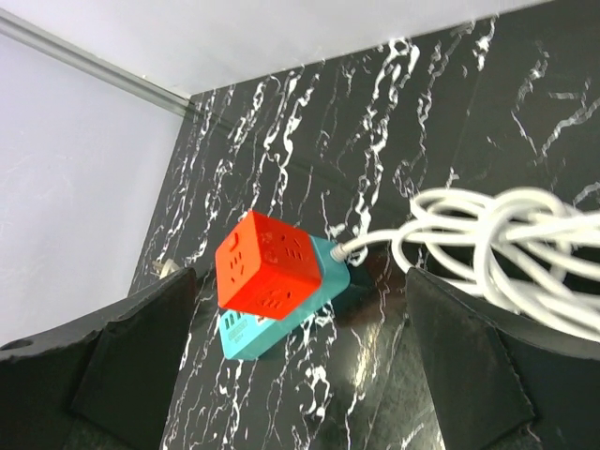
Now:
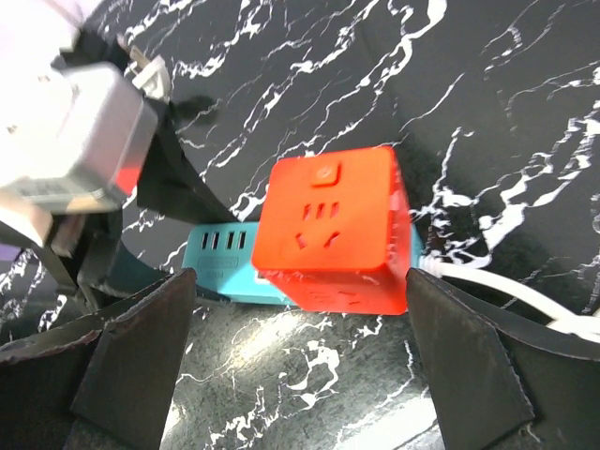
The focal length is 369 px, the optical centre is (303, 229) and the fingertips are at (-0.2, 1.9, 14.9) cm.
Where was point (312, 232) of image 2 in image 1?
[235, 272]
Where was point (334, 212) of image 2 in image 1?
[240, 256]
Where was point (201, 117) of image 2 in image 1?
[206, 280]
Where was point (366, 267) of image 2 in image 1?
[256, 270]
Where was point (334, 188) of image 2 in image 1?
[237, 246]
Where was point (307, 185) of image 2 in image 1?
[228, 252]
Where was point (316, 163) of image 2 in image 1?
[228, 240]
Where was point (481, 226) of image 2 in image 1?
[354, 234]
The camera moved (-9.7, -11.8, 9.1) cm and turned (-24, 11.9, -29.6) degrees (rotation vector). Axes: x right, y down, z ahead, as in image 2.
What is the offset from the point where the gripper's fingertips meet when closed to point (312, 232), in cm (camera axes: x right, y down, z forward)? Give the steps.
Same point in image 1: (235, 272)
Lens distortion: small
With the camera's turn undone = (235, 272) rotated by (24, -11.9, 29.6) degrees = (175, 50)
Disparity in y = 50 − 232 = -182 px
Pixels from centre = 50 − 229 = -179 px
Depth = (focal length × move down − pixels from centre × move ahead) ÷ disparity = (369 × (-11.8) − (-179) × 9.1) ÷ (-182) = (-4354.2 − (-1628.9)) ÷ (-182) = -2725.3 ÷ (-182) = 15.0 cm
Right of the camera = (x − centre x) × depth ÷ focal length = (312 − 303) × 15.0 ÷ 369 = 0.4 cm
Down from the camera = (y − centre y) × depth ÷ focal length = (232 − 229) × 15.0 ÷ 369 = 0.1 cm
From the fingertips = (right, down, depth) − fingertips = (0.4, 0.1, 15.0) − (-0.2, 1.9, 14.9) = (0.6, -1.8, 0.1) cm
If I closed now, would that point be between the fingertips? maybe
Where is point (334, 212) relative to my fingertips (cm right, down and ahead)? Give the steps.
Same point in image 1: (240, 256)
Lens distortion: small
With the camera's turn undone = (240, 256) rotated by (24, -11.9, 29.6) degrees = (188, 36)
Disparity in y = 36 − 212 = -176 px
Pixels from centre = 36 − 229 = -193 px
Depth = (focal length × move down − pixels from centre × move ahead) ÷ disparity = (369 × (-11.8) − (-193) × 9.1) ÷ (-176) = (-4354.2 − (-1756.3)) ÷ (-176) = -2597.9 ÷ (-176) = 14.8 cm
Right of the camera = (x − centre x) × depth ÷ focal length = (334 − 303) × 14.8 ÷ 369 = 1.2 cm
Down from the camera = (y − centre y) × depth ÷ focal length = (212 − 229) × 14.8 ÷ 369 = -0.7 cm
From the fingertips = (right, down, depth) − fingertips = (1.2, -0.7, 14.8) − (-0.2, 1.9, 14.9) = (1.4, -2.6, -0.1) cm
If I closed now, would that point be between the fingertips? no
